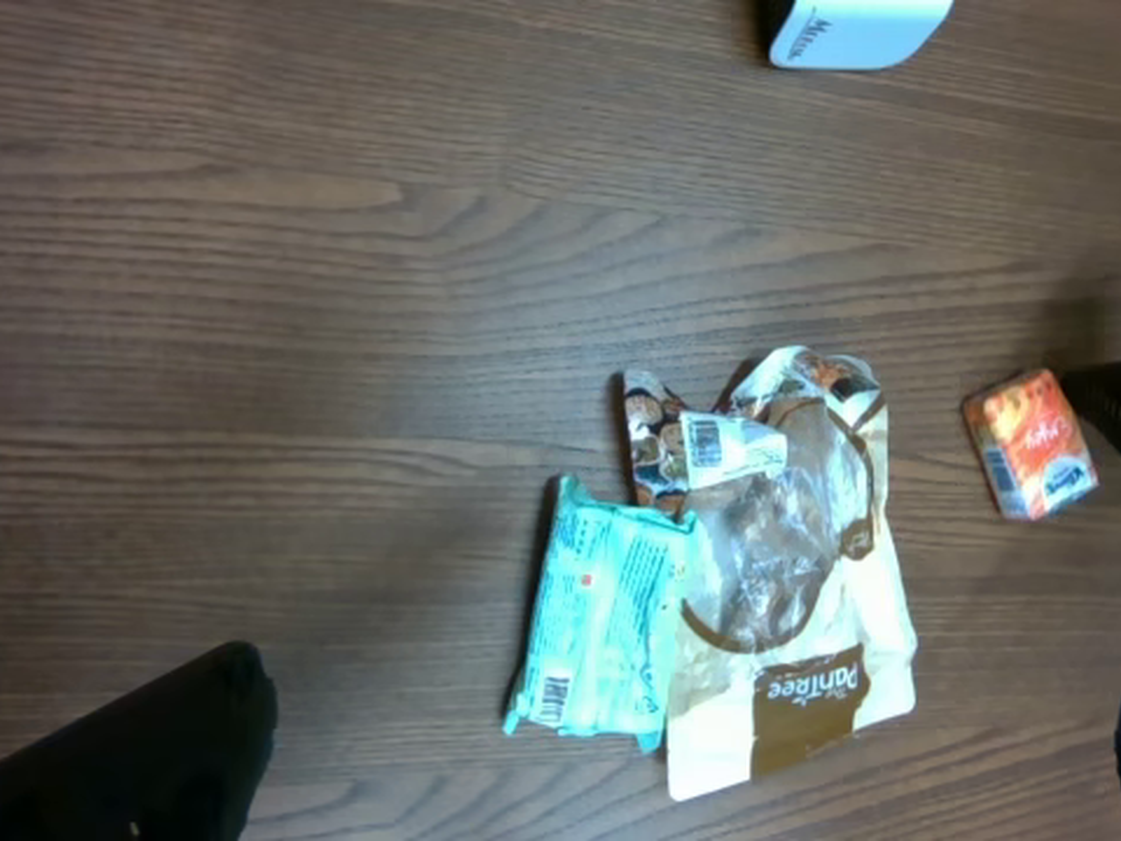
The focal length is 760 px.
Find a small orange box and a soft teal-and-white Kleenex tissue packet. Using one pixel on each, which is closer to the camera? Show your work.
Small orange box: pixel (1021, 419), depth ~ 42.8 cm
Soft teal-and-white Kleenex tissue packet: pixel (601, 645), depth ~ 36.3 cm
Comparison: 36.3 < 42.8
Closer: soft teal-and-white Kleenex tissue packet
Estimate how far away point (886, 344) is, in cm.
43.4
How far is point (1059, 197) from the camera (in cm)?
46.9
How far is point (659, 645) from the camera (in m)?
0.370
